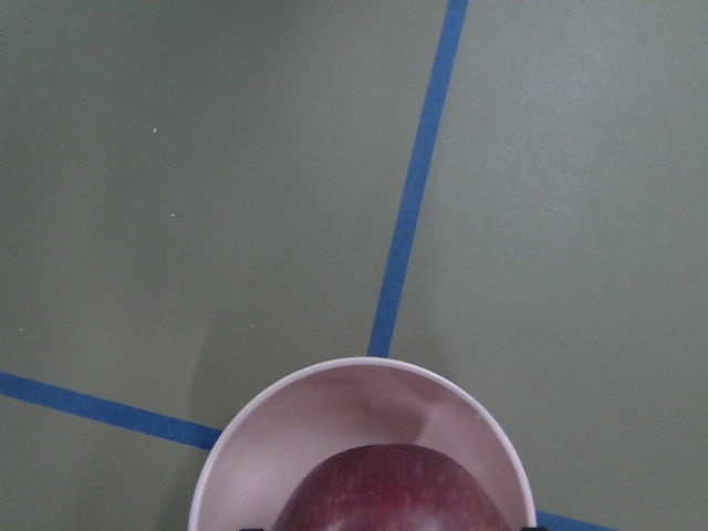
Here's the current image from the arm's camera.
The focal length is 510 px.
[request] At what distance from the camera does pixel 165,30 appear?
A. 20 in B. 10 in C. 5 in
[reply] B
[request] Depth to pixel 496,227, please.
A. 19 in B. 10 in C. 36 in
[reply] B
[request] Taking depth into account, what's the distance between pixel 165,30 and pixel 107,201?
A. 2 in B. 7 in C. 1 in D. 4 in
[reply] D
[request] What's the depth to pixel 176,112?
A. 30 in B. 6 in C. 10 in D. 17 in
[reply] C
